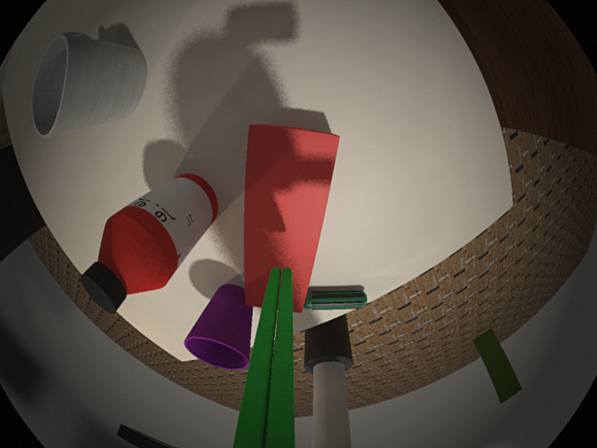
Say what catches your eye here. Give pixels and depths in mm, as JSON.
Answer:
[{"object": "bottle", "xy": [149, 240], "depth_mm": 102}, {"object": "screwdriver", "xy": [335, 300], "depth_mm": 227}, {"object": "cup", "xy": [225, 329], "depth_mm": 178}, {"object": "block", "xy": [284, 205], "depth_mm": 148}]

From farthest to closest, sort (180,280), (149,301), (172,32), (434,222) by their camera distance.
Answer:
(149,301), (180,280), (434,222), (172,32)

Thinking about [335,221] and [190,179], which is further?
[335,221]

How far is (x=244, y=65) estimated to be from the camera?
0.445 ft

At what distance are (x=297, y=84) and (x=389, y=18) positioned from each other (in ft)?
0.36

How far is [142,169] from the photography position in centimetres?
17.8

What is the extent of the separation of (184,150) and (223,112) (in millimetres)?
53

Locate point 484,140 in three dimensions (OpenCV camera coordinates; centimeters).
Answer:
(20.1, -9.0, 14.9)

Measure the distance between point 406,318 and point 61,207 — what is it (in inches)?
79.17

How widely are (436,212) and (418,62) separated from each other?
0.498 feet

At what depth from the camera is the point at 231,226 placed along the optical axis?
8.13 inches

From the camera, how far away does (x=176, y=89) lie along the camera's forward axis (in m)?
0.14

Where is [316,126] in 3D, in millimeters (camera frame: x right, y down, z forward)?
(15, -80, 161)

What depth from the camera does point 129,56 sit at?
100 mm

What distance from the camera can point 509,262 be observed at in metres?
1.20

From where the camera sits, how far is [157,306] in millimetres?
286

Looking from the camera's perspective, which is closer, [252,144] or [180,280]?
[252,144]

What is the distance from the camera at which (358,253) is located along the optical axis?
217 millimetres
